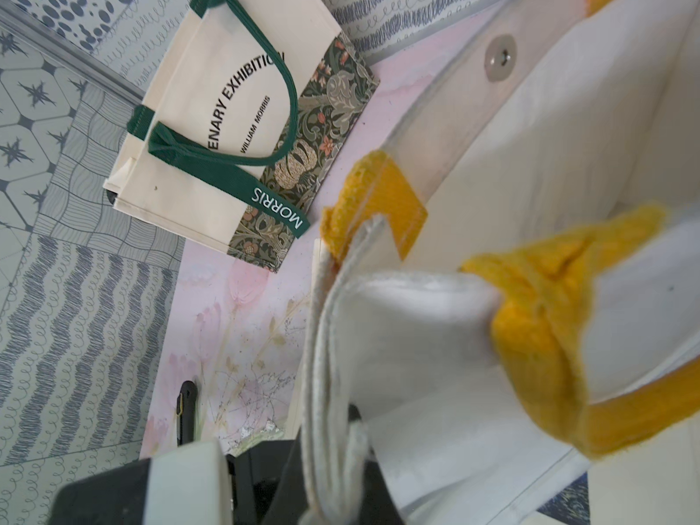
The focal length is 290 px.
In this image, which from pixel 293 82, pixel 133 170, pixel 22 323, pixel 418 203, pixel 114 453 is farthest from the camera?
pixel 114 453

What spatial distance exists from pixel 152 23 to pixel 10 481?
75.3 cm

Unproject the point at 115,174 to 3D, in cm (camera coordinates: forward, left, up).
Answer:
(33.3, 28.6, 10.0)

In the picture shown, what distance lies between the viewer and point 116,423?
0.571m

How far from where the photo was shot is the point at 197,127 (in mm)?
349

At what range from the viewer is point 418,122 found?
4.19 inches

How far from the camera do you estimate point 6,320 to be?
17.42 inches

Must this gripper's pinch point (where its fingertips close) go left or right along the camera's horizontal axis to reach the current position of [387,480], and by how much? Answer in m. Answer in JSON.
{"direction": "right", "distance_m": 0.022}

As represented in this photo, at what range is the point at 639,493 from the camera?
0.767 feet

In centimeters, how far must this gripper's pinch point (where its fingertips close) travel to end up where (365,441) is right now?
2.0

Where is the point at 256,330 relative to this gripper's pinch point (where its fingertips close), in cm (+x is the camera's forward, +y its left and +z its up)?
(38.7, 15.1, -5.7)

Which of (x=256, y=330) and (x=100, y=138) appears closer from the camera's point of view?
(x=256, y=330)

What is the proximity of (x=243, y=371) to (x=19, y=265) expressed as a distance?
423 mm

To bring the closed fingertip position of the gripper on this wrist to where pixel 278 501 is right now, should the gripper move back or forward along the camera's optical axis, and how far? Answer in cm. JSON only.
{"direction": "back", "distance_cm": 3.4}

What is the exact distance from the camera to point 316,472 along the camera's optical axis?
2.57 inches

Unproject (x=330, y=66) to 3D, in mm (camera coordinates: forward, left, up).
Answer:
(423, 29, 268)

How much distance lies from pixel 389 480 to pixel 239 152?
15.21 inches

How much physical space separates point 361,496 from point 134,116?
447 millimetres

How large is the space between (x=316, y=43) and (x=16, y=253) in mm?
592

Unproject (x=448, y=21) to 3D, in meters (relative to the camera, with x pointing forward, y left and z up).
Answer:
(0.447, -0.146, 0.337)

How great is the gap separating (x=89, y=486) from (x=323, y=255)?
3.55 inches

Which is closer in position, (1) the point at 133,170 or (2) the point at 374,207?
(2) the point at 374,207

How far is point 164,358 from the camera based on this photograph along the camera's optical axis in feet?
1.980

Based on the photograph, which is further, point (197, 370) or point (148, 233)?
point (148, 233)

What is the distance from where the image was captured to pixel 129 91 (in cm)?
60.3

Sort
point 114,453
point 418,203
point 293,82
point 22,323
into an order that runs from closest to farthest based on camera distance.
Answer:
1. point 418,203
2. point 293,82
3. point 22,323
4. point 114,453

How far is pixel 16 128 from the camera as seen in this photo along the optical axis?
46.2 cm
